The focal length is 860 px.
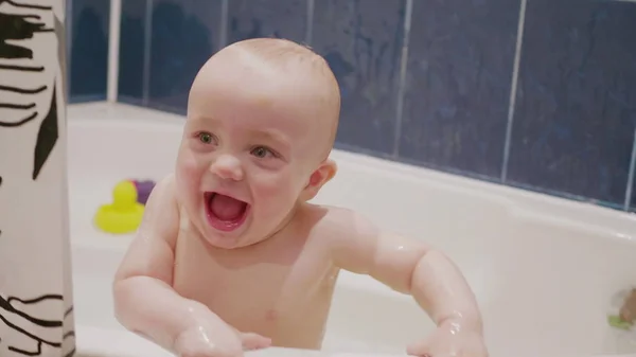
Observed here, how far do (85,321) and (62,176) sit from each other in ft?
2.96

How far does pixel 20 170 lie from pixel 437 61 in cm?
104

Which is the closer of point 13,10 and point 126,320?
point 13,10

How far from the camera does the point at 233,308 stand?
3.11 feet

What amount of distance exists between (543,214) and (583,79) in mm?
227

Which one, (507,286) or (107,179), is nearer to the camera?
(507,286)

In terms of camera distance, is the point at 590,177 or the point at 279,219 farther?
the point at 590,177

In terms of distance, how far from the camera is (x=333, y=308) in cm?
149

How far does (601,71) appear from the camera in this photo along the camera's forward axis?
4.48 ft

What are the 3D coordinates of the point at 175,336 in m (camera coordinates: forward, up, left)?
(0.78, -0.14, 0.13)

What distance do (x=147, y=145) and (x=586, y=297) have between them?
0.90m

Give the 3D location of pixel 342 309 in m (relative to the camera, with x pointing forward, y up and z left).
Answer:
(1.49, -0.23, -0.04)

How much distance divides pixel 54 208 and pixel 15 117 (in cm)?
7

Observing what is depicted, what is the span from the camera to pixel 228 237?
89cm

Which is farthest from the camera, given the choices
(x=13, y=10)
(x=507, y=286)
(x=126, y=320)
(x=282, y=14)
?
(x=282, y=14)

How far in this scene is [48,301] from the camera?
62 cm

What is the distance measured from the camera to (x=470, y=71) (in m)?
1.49

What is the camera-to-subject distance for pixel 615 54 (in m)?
1.35

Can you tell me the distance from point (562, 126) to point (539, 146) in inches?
2.1

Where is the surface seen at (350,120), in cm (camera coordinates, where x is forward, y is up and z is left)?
(164, 11, -6)

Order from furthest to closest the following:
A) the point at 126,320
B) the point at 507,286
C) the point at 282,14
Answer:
1. the point at 282,14
2. the point at 507,286
3. the point at 126,320

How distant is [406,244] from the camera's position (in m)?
0.96

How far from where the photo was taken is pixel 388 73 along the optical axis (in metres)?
1.58
